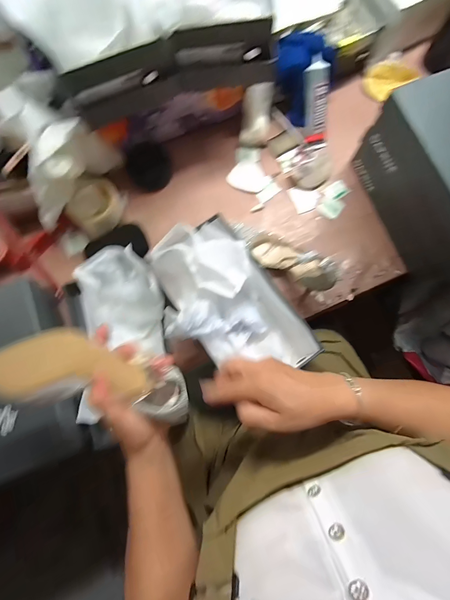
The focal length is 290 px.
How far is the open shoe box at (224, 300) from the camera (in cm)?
50.3
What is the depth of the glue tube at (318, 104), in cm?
58.5
